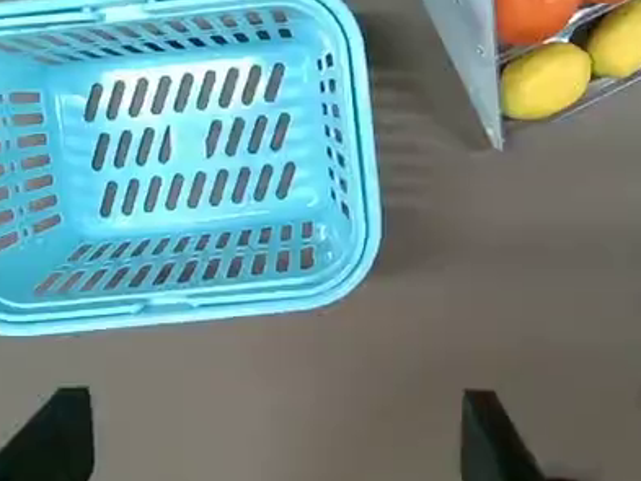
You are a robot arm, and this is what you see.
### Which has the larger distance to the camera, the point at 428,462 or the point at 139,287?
the point at 428,462

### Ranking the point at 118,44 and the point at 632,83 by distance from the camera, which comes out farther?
the point at 632,83

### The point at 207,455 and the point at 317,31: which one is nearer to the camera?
the point at 317,31

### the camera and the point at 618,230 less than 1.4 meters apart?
yes

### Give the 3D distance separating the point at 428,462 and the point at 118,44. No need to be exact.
0.51 meters

